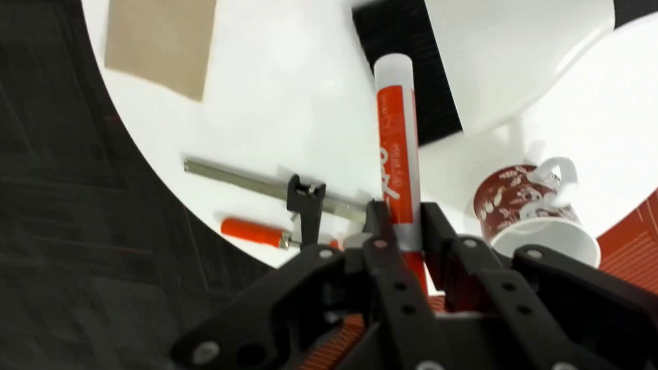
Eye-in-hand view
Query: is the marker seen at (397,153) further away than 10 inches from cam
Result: no
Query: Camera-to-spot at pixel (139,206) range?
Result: 63.4 inches
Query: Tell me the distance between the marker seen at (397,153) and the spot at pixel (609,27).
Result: 10.1 inches
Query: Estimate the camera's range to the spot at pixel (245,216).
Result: 20.2 inches
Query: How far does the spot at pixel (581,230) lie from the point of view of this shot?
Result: 12.5 inches
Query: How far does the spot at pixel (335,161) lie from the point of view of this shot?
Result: 17.2 inches
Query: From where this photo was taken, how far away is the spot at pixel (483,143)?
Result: 15.4 inches
